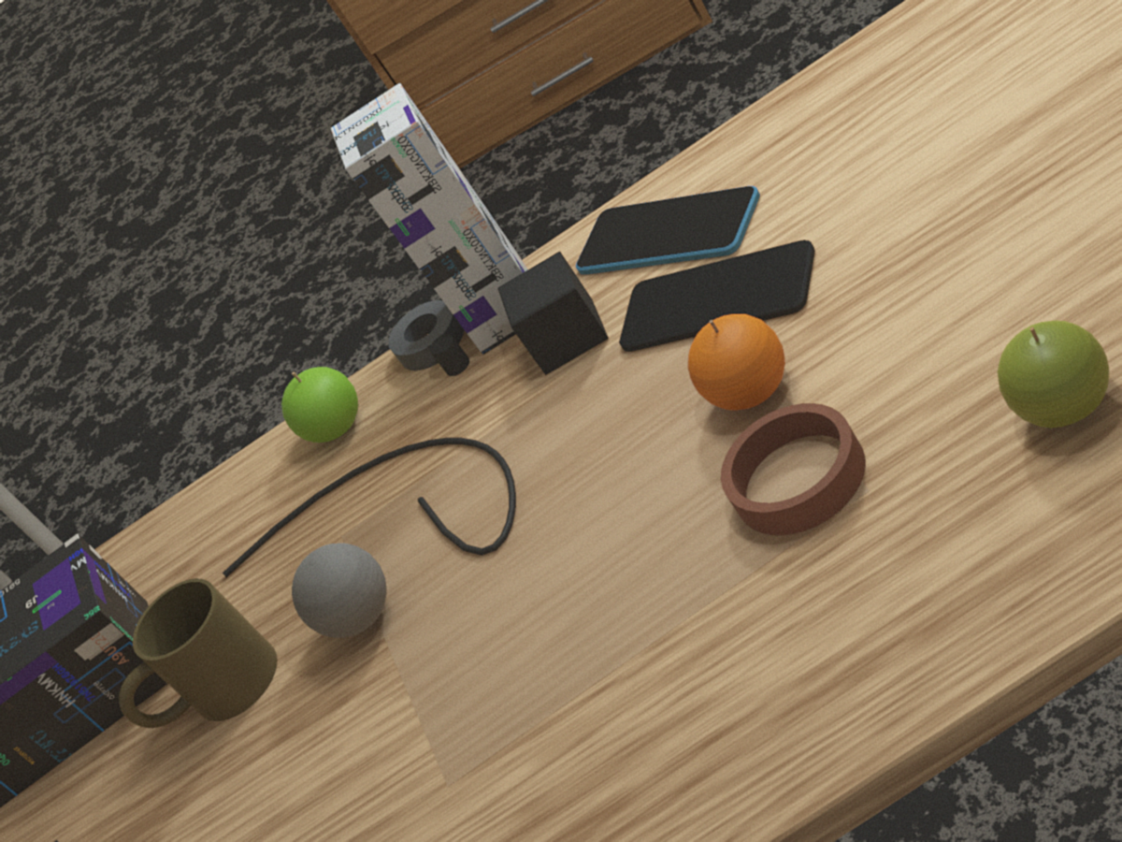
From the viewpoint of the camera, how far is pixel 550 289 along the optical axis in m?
1.367

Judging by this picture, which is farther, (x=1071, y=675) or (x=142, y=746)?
(x=142, y=746)

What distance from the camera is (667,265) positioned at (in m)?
1.415

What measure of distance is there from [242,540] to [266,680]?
173 millimetres

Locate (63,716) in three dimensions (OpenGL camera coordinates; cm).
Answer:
(-36.8, -21.8, -134.5)

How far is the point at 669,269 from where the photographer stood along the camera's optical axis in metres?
1.409

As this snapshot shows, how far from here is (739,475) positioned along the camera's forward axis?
1193 millimetres

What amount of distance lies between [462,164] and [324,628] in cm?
221.7

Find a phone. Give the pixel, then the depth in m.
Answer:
(668, 230), 1.431 m

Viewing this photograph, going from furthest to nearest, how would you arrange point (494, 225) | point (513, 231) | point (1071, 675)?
point (513, 231)
point (494, 225)
point (1071, 675)

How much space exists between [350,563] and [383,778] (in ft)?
0.517

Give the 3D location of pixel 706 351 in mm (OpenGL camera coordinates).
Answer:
(98, 47, -1223)

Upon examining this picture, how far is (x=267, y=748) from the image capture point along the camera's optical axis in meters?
1.261

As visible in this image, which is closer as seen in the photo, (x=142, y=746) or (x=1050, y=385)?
(x=1050, y=385)

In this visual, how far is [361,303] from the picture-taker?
3.241m

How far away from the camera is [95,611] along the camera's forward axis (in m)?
1.314

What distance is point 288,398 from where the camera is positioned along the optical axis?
1.451 metres

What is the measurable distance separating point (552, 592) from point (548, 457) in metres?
0.134
